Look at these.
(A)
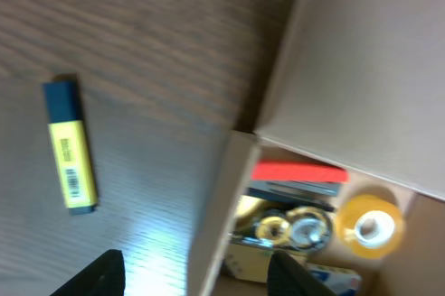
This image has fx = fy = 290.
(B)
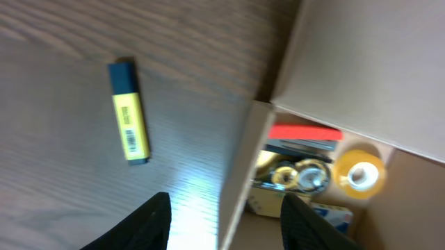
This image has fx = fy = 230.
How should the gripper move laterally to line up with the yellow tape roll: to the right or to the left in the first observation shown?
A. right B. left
A.
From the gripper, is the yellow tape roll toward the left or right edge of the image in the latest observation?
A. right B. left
A.
